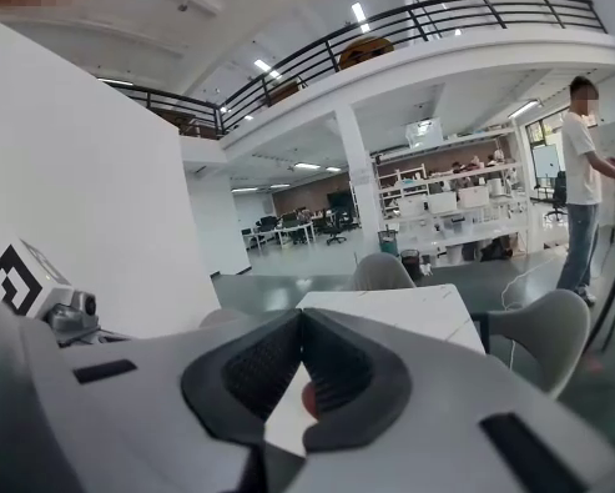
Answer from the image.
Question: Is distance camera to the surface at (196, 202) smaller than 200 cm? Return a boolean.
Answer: False

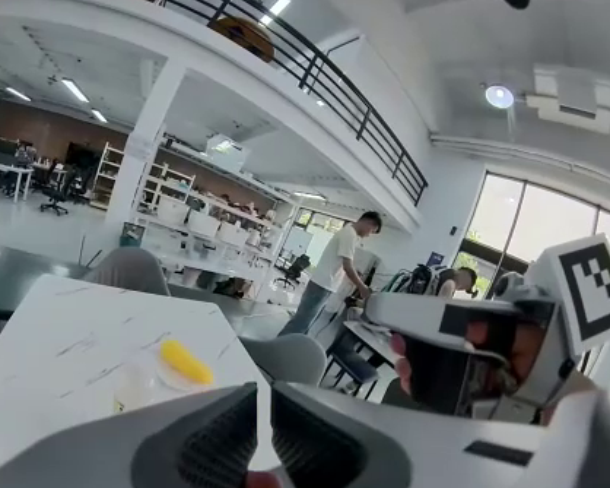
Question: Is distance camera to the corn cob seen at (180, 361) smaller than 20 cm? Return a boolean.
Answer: False

